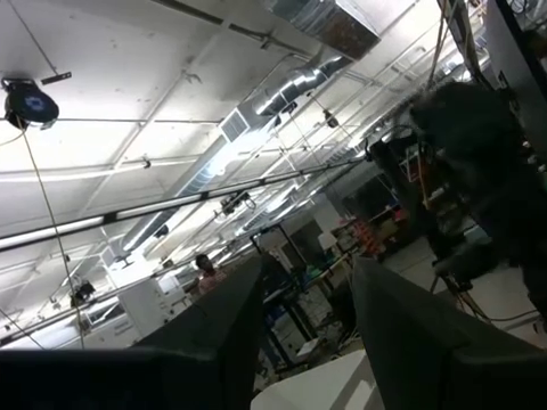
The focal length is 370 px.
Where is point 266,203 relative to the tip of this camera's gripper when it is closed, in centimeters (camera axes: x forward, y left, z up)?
(475.7, 10.9, 4.2)

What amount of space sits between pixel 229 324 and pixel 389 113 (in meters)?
5.15

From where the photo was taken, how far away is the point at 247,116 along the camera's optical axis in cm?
365.4

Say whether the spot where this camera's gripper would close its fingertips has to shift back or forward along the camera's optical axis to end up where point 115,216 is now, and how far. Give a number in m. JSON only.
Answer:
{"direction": "forward", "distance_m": 2.974}

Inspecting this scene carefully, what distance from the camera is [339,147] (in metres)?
4.93

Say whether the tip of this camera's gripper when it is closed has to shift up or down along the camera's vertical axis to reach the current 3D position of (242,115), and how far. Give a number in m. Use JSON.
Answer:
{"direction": "up", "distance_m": 0.910}

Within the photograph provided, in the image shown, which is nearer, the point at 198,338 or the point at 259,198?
the point at 198,338

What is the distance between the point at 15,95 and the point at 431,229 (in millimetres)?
2226

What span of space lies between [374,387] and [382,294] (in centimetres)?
34.5

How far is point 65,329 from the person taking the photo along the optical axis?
14.051 feet

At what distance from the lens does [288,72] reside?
358.2 cm

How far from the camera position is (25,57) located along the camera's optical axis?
6.635ft

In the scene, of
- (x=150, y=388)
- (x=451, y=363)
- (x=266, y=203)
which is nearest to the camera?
(x=150, y=388)

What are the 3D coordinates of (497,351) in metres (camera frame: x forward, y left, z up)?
(0.055, -0.034, -0.022)

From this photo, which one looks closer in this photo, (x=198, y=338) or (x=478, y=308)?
(x=198, y=338)

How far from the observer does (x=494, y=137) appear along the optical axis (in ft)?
1.10

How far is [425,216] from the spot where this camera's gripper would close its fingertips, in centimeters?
102.8

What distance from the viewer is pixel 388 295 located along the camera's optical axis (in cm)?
8.0

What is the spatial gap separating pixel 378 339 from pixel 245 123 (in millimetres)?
3699

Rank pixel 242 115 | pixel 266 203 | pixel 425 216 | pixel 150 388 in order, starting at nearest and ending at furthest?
pixel 150 388, pixel 425 216, pixel 242 115, pixel 266 203

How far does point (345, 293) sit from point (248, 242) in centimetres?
157.6

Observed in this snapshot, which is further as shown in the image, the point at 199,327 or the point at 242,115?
the point at 242,115

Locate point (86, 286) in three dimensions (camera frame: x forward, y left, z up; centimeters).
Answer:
(441.1, 225.2, -97.9)

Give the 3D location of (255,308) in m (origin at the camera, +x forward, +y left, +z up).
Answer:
(0.084, 0.004, -0.023)

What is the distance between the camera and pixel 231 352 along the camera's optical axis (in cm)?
6.2

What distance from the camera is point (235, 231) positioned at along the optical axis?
4.85 m
